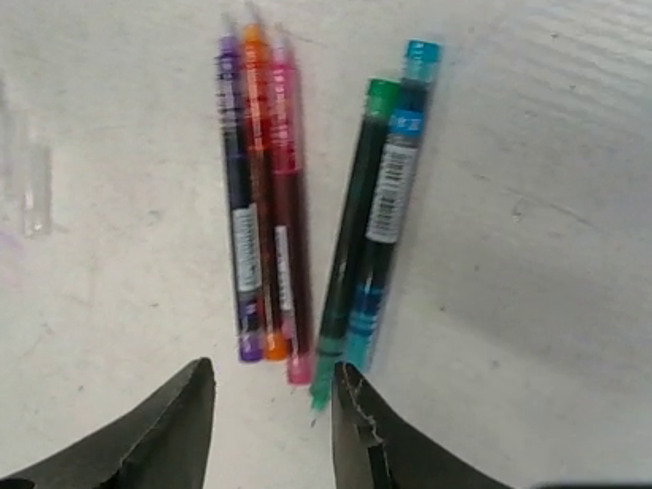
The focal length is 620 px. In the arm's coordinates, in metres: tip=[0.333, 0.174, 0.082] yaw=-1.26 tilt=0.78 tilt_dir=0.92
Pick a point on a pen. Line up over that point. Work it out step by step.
Pen: at (383, 91)
Spot straight below the gripper: (377, 310)
Error right in the picture: about 0.001 m
Error up in the picture: about 0.068 m
Picture right, in the arm's axes = (cos(yaw), sin(yaw)) = (cos(-1.26), sin(-1.26)) = (0.306, -0.952)
Picture up, in the arm's axes = (-sin(yaw), cos(yaw)) = (0.952, 0.306)
Move = error right * picture right + error up * picture up = 0.001 * (0.306, -0.952) + 0.068 * (0.952, 0.306) = (0.065, 0.020) m
Target = tip + move = (0.333, 0.174) + (0.065, 0.020) = (0.398, 0.194) m
Length of the move = sqrt(0.065^2 + 0.020^2) = 0.068 m
Already lined up (within 0.02 m)? 0.068 >= 0.02, so no
